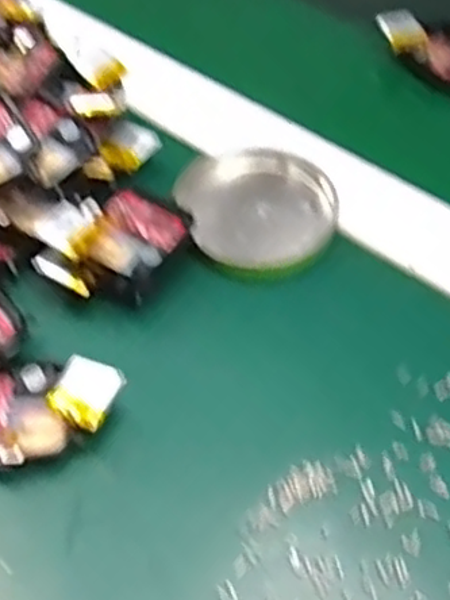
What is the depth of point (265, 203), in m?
0.345
